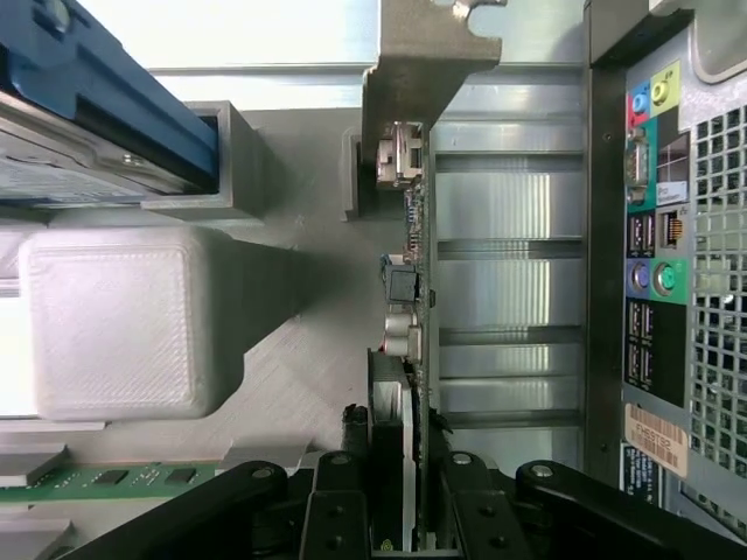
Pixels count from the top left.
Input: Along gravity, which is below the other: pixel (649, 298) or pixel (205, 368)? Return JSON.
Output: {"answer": "pixel (649, 298)"}
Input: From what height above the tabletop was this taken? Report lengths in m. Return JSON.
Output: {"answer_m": 0.207}
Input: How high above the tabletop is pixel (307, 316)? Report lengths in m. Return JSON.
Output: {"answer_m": 0.000}
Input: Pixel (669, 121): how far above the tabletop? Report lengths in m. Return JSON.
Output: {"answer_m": 0.046}
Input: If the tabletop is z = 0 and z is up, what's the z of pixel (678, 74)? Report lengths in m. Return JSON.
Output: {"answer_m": 0.050}
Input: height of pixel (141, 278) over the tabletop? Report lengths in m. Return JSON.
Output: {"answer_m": 0.141}
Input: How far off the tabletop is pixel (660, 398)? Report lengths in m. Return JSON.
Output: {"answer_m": 0.044}
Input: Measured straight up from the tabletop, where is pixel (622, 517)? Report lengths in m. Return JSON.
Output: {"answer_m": 0.128}
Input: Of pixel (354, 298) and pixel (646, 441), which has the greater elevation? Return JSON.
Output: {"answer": "pixel (646, 441)"}
